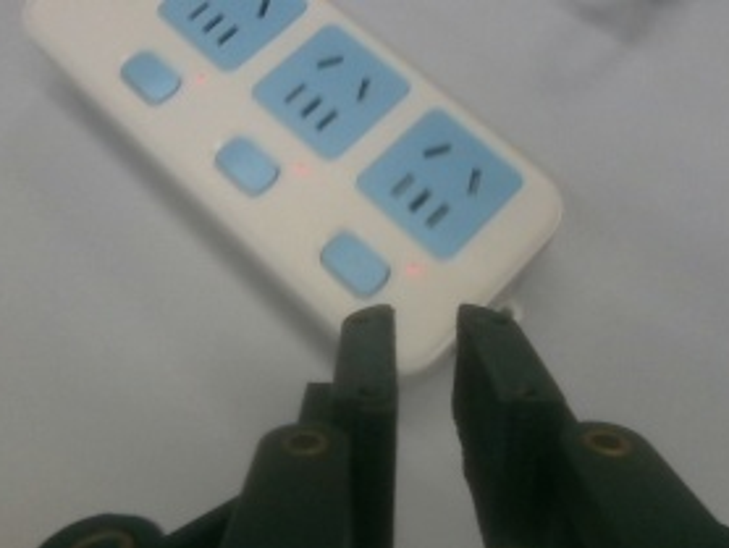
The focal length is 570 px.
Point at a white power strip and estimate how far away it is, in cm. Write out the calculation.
Pixel: (389, 208)
Opposite edges: (205, 211), (372, 40)
Apparent size = √((372 − 205)² + (211 − 40)²) = 239 px
Physical size ≈ 7.0 cm
Distance from the camera = focal length × physical size ÷ apparent size = 570 × 7.0 ÷ 239 = 16.7 cm
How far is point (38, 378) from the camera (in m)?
0.174
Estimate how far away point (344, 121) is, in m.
0.161
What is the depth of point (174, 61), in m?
0.167
